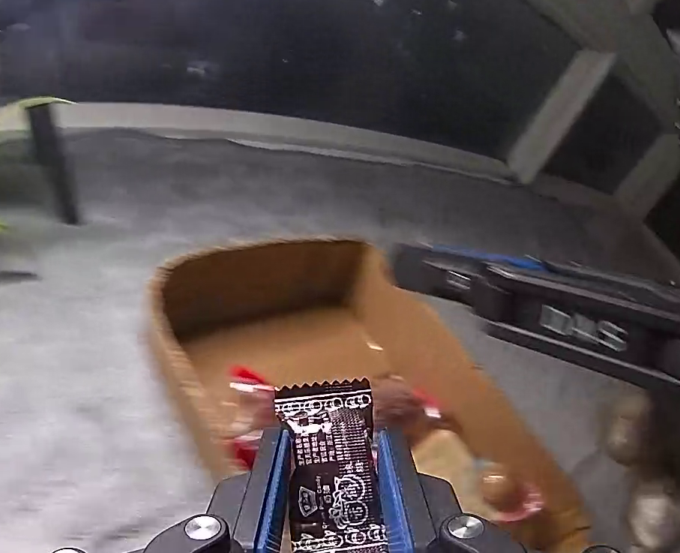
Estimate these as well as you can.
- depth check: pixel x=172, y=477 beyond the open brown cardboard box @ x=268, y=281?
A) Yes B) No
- B
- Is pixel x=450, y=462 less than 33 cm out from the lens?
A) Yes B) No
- A
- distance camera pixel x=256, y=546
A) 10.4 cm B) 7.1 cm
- B
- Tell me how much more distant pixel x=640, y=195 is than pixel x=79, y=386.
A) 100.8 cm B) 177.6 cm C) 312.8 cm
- A
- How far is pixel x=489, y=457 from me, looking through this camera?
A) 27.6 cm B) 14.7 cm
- A
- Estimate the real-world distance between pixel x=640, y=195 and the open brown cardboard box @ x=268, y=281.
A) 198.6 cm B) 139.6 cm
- B
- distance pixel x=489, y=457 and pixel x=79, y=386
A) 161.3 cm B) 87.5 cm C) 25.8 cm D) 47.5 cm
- C
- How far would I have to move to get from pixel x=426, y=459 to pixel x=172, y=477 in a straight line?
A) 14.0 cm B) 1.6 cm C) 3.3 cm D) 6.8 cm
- A
